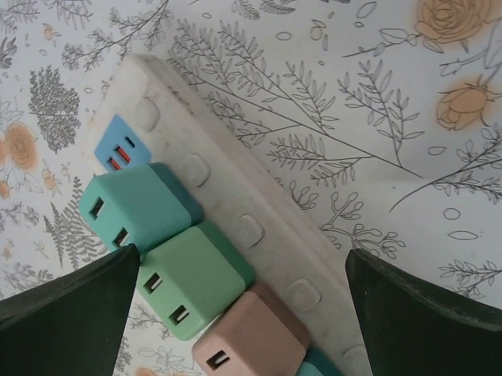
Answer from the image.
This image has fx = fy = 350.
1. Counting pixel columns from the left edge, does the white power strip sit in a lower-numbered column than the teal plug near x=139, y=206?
no
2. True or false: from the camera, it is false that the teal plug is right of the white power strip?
true
